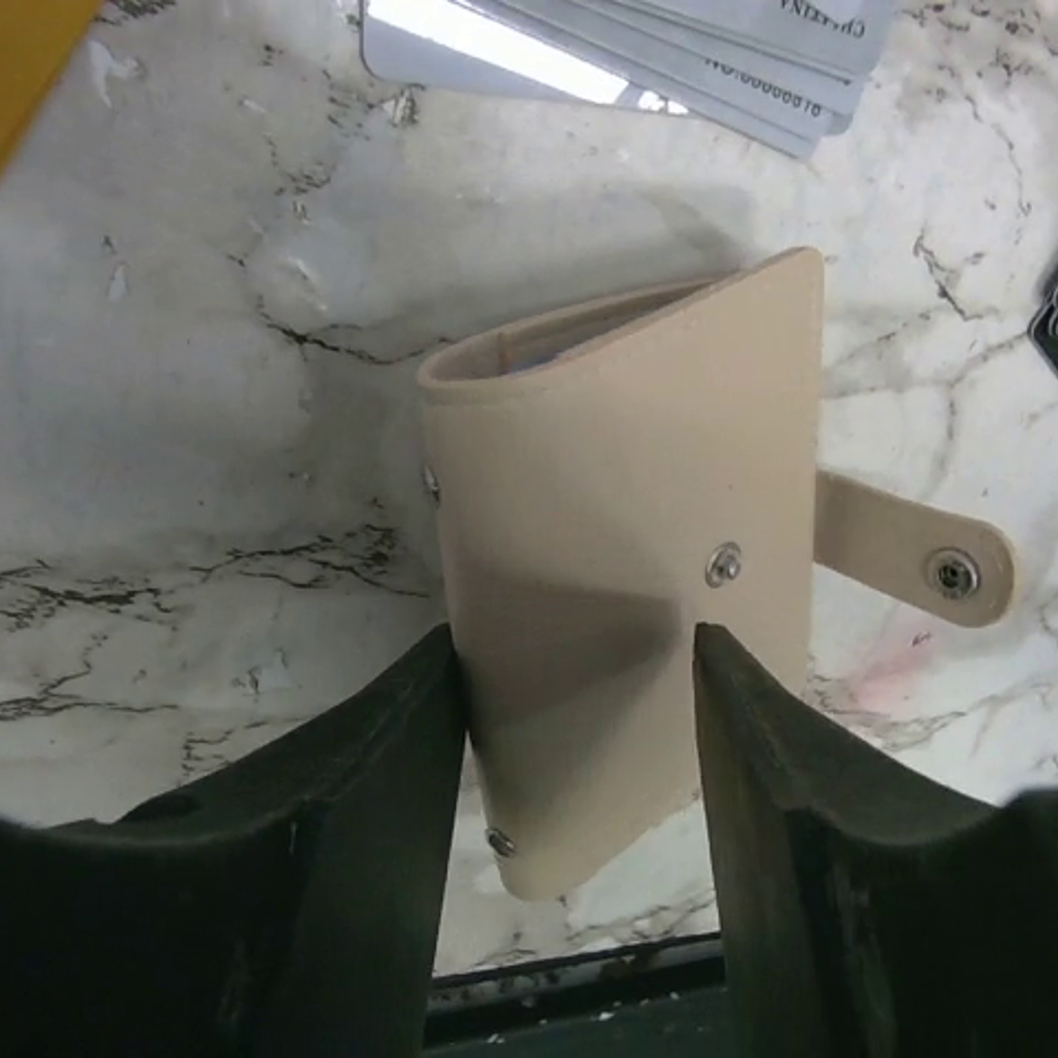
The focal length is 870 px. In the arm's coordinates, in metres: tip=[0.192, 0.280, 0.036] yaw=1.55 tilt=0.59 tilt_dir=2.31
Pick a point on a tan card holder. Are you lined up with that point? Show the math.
Tan card holder: pixel (624, 483)
Where the gripper would land: (583, 647)
Offset right in the image ≈ 0.003 m
Offset up in the image ≈ 0.034 m
Image right, in the arm's axes = (cos(yaw), sin(yaw)) = (cos(1.55), sin(1.55)) = (0.021, 1.000)
Image up, in the arm's axes = (-sin(yaw), cos(yaw)) = (-1.000, 0.021)
Move = offset right · image right + offset up · image up = 0.003 · (0.021, 1.000) + 0.034 · (-1.000, 0.021) = (-0.034, 0.004) m
New position = tip + move = (0.192, 0.280) + (-0.034, 0.004) = (0.158, 0.284) m
Length of the move = √((-0.034)² + 0.004²) = 0.034 m
Lined up (within 0.02 m)? 0.034 ≥ 0.02, so no
